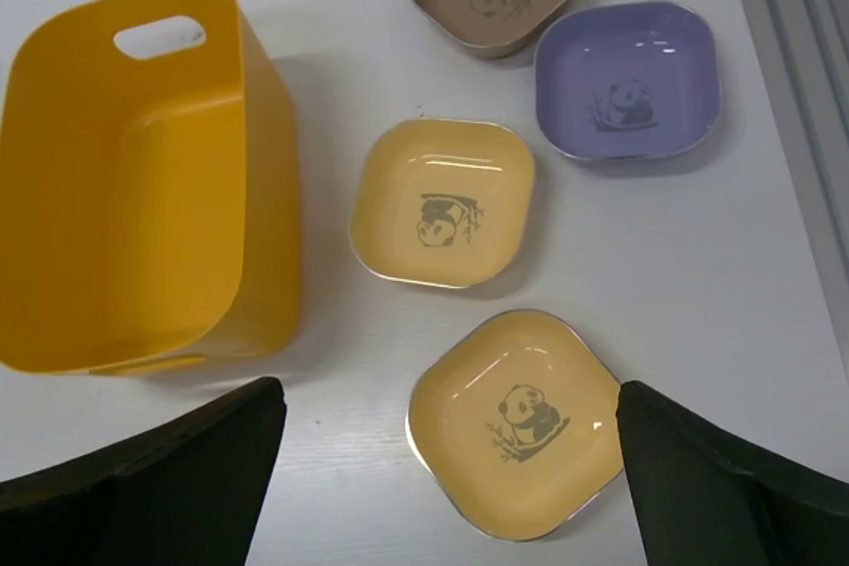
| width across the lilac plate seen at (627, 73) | 15 centimetres |
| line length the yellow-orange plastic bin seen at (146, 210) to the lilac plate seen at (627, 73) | 46 centimetres |
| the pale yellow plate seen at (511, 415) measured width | 14 centimetres |
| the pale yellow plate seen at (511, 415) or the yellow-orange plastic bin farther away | The yellow-orange plastic bin |
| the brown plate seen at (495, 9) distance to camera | 54 centimetres |
